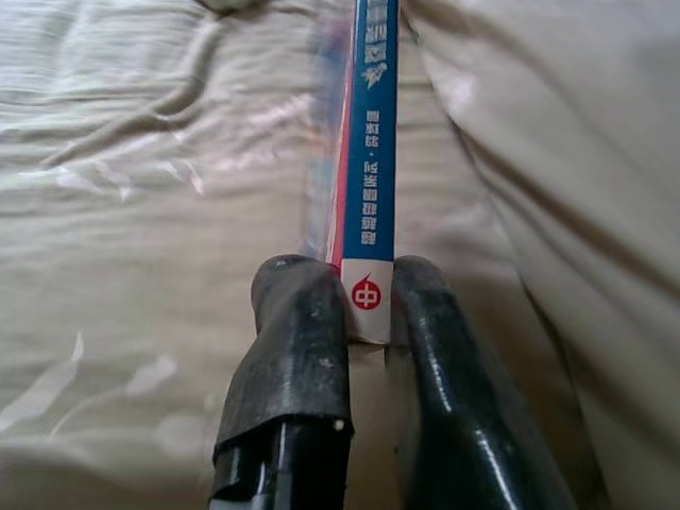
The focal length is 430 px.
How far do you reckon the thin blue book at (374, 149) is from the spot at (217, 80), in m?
0.375 meters.
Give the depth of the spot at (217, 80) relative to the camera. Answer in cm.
42.3 centimeters.
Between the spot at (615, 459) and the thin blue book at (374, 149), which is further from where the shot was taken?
The spot at (615, 459).
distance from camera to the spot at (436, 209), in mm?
320 millimeters.
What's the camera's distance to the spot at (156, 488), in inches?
9.0 inches.
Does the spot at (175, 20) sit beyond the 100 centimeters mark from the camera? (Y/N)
N.
